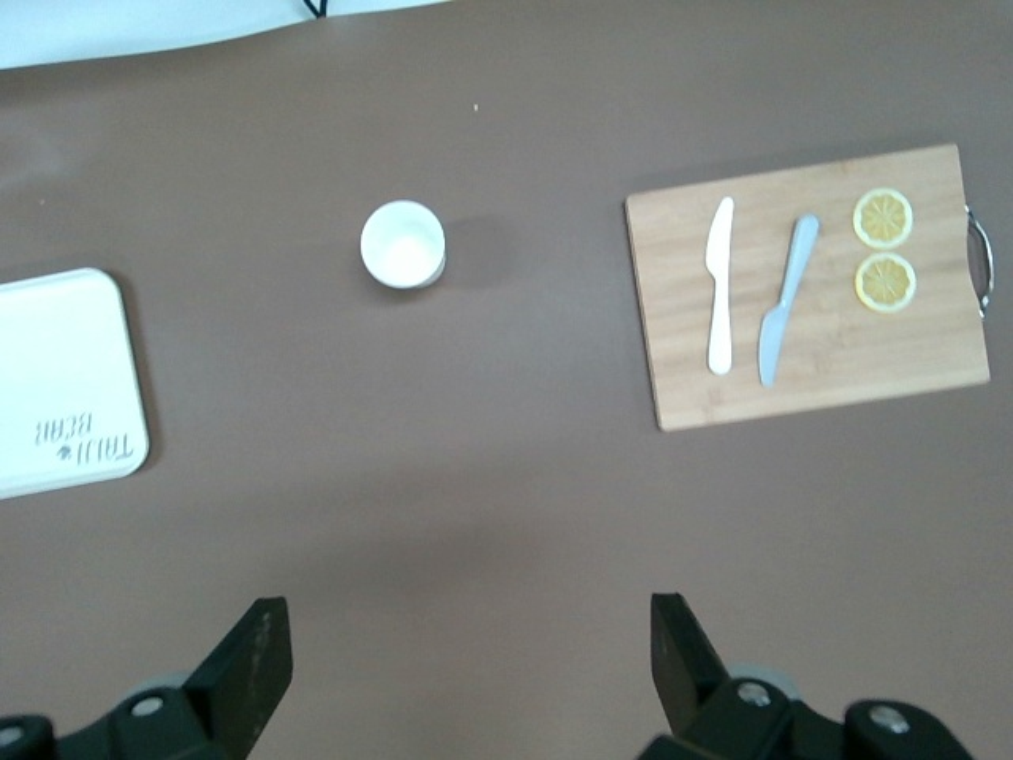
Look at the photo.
Input: How wide does the wooden cutting board located at x=846, y=355 measure in cm? Round it. Use a full sentence.
Output: The breadth of the wooden cutting board located at x=846, y=355 is about 33 centimetres.
Input: how far is it the wooden cutting board located at x=846, y=355 to the white plastic knife located at x=719, y=241
Give it in cm. Round it. Use a full sentence.
Output: The estimated distance from the white plastic knife located at x=719, y=241 to the wooden cutting board located at x=846, y=355 is 17 centimetres.
Input: I'd like the distance from the camera to the wooden cutting board located at x=846, y=355. Give it in cm. Round it. Use a full sentence.
Output: The wooden cutting board located at x=846, y=355 appears at a camera distance of 61 centimetres.
Input: Guess how far the white plastic knife located at x=719, y=241 is from the lens. Give it in cm. Round it. Use a full sentence.
Output: The depth at the white plastic knife located at x=719, y=241 is 61 centimetres.
